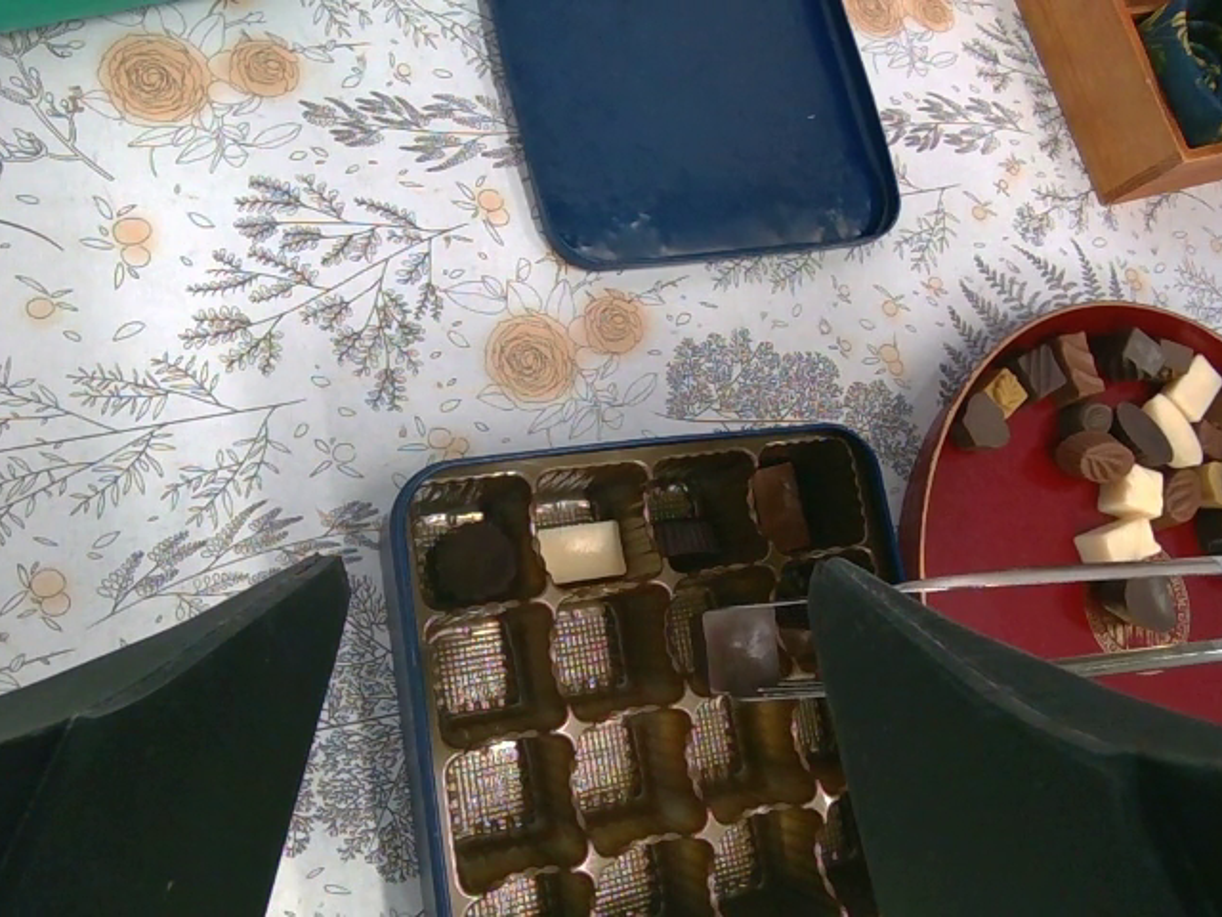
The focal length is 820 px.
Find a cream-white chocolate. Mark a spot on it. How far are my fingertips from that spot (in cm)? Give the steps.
Where the fingertips would meet: pixel (578, 571), depth ≈ 14.9 cm
Cream-white chocolate: pixel (1161, 411), depth ≈ 42.0 cm
Ahead = object depth - fingertip depth = 42.0 - 14.9 = 27.1 cm
Right of the fingertips ≈ 29.7 cm
Down from the fingertips ≈ -4.7 cm
Straight-line distance = √(ahead² + right² + down²) = √(27.1² + 29.7² + (-4.7)²) = 40.5 cm
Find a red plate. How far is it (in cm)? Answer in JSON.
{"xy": [993, 511], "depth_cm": 39.3}
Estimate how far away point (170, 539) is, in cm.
28.6
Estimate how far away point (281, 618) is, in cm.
11.8
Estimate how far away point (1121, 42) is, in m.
0.43
